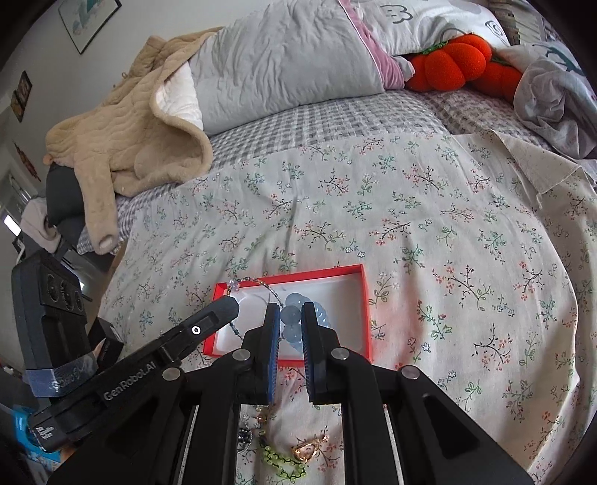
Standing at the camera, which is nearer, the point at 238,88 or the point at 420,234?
the point at 420,234

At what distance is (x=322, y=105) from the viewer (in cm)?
58.9

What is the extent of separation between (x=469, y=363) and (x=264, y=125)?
0.707m

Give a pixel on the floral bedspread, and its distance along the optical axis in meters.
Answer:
[448, 243], 0.247 meters

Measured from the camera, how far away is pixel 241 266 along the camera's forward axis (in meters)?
0.351

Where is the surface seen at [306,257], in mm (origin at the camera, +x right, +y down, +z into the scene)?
(20, 7, 314)

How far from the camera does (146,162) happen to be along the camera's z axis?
2.391 feet

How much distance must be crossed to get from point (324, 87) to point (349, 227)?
1.535ft

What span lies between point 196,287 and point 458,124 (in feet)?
2.144

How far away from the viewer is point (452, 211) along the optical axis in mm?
278

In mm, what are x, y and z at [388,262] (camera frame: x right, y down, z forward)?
(121, 12, 269)

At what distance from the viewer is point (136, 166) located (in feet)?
2.477

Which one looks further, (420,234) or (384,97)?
(384,97)

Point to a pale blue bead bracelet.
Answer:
(295,313)

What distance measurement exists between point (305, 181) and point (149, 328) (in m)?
0.404

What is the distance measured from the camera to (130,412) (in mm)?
43

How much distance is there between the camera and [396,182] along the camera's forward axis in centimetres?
35.0

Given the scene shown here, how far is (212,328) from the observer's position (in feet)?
0.470

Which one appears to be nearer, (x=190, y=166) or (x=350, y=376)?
(x=350, y=376)
